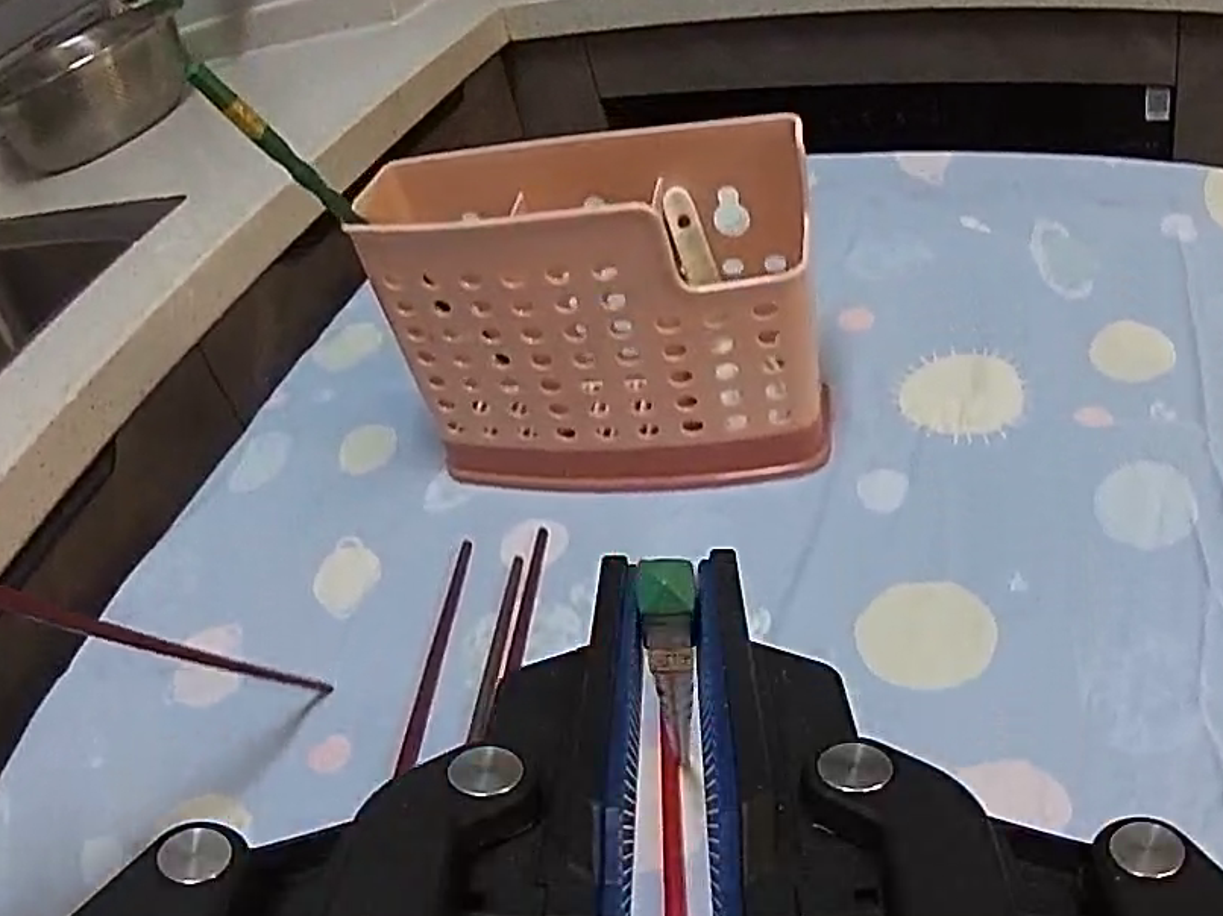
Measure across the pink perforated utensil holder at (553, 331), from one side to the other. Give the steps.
Real size ~ 15.8 cm
Edges: (571, 138), (607, 489)
Apparent size = sqrt((607 - 571)**2 + (489 - 138)**2) = 353 px
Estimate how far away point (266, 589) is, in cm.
41.0
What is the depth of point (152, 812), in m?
0.318
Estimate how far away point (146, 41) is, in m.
0.849
